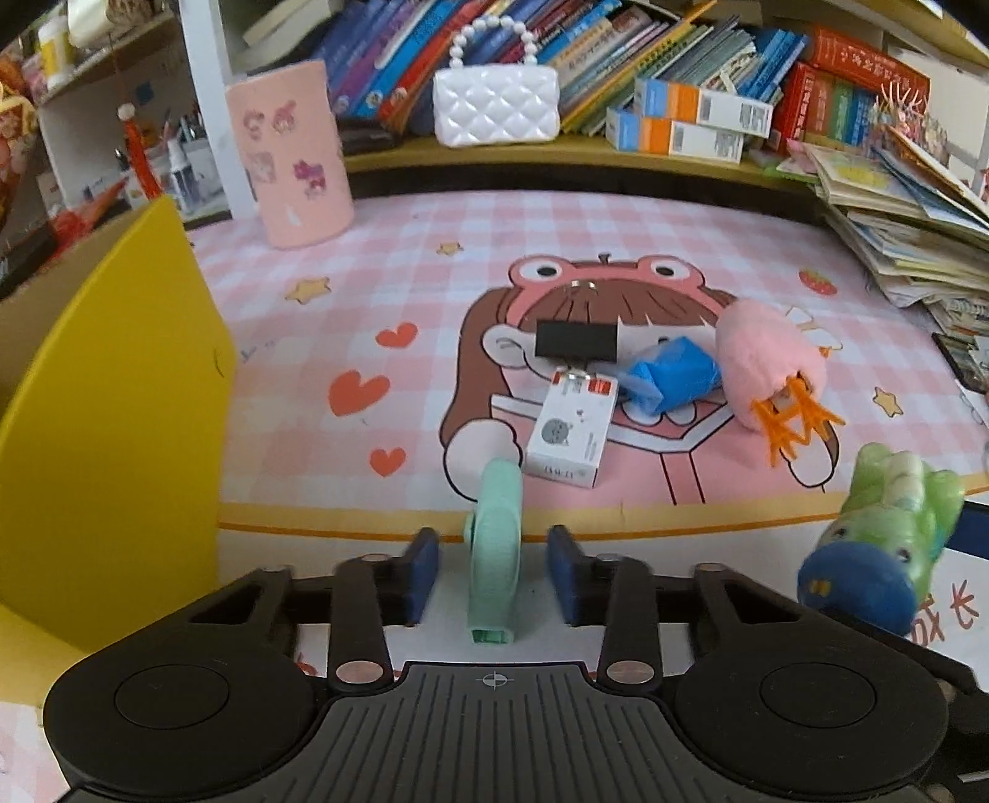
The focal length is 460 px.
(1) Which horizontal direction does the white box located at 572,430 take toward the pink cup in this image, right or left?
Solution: Left.
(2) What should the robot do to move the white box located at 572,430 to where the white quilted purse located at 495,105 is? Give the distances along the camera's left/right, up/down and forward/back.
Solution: Left by 3.3 centimetres / up by 30.6 centimetres / forward by 17.5 centimetres.
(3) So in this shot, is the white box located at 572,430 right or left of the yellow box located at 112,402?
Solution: Right.
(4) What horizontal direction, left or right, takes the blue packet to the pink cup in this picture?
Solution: Left.
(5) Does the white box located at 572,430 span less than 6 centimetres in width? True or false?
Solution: True.
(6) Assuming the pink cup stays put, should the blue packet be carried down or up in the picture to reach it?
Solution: Up.
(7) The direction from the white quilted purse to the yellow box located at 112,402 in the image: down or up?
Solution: Down.
